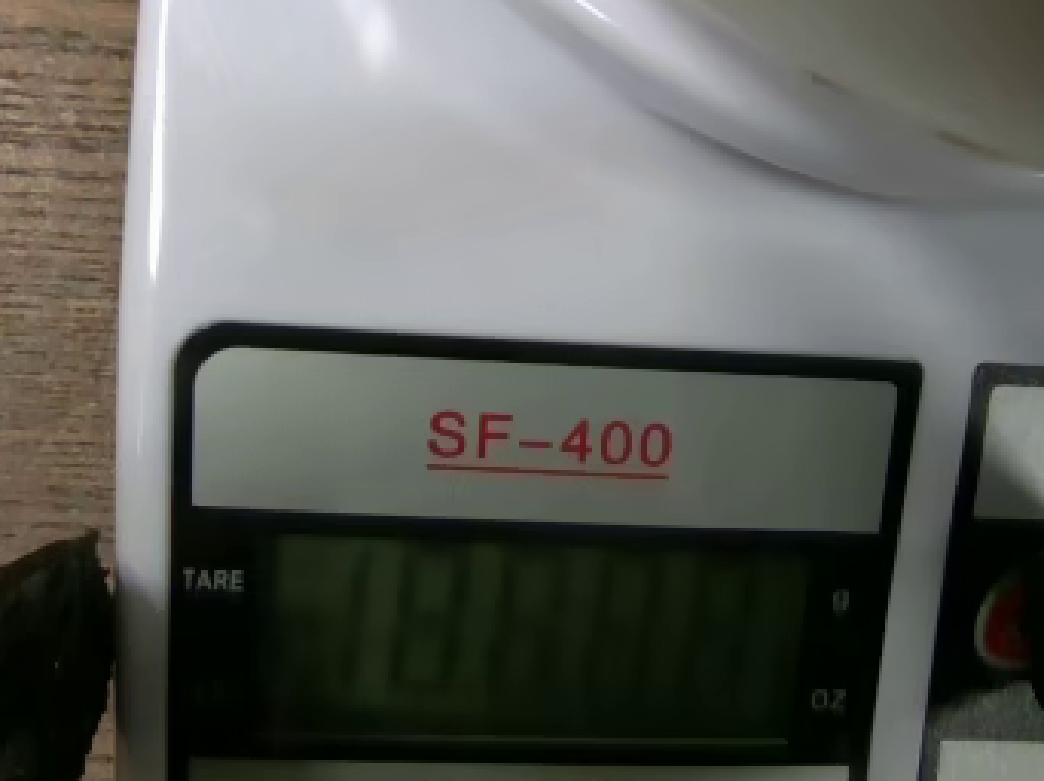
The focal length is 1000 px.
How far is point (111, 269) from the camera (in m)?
0.109
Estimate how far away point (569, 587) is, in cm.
9.2
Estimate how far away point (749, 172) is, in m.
0.090
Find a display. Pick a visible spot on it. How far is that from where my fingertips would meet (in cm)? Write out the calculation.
Where the fingertips would meet: at (584, 606), depth ≈ 9.5 cm
Display: at (535, 623), depth ≈ 9.3 cm
Forward = object depth − fingertip depth = 9.3 − 9.5 = -0.2 cm
Right of the fingertips ≈ -0.5 cm
Down from the fingertips ≈ 0.1 cm
Distance = √(forward² + right² + down²) = √((-0.2)² + (-0.5)² + 0.1²) = 0.5 cm
